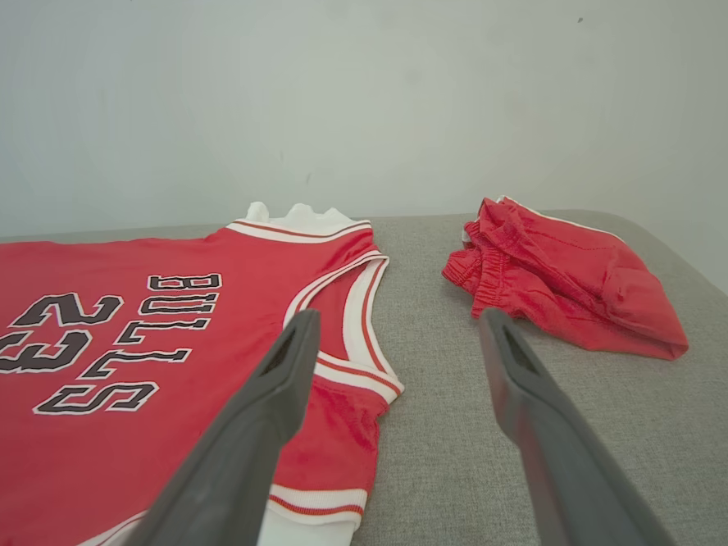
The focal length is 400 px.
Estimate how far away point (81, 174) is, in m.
0.575
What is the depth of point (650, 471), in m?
0.212
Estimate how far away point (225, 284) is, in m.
0.339
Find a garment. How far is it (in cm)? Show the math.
Pixel: (542, 267)
Endpoints: (464, 248), (679, 322)
Apparent span = sqrt((679 - 464)^2 + (322 - 248)^2) = 227 px
Real span ≈ 16.2 cm
Depth = focal length * real span / apparent span = 400 * 16.2 / 227 = 28.5 cm
